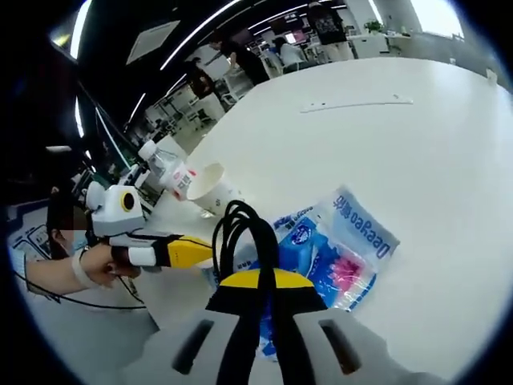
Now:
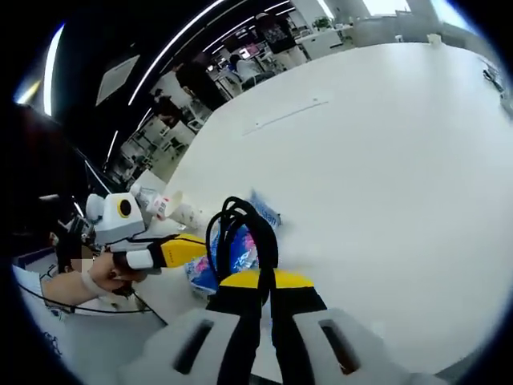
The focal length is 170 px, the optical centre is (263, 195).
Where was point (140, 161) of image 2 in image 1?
[164, 126]
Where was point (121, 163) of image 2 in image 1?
[143, 126]
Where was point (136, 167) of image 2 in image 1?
[158, 132]
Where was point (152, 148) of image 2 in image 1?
[178, 116]
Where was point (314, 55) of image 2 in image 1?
[362, 55]
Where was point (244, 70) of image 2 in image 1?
[288, 54]
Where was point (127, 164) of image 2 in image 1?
[148, 128]
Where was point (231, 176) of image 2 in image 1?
[292, 159]
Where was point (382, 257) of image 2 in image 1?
out of view
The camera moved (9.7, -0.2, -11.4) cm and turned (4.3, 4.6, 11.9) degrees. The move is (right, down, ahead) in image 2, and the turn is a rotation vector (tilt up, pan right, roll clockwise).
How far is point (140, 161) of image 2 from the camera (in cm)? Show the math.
Match in image 1: (164, 126)
Lens distortion: too large to triangulate
Depth ≈ 429.8 cm
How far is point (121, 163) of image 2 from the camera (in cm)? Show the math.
Match in image 1: (143, 126)
Lens distortion: too large to triangulate
Depth ≈ 391.6 cm
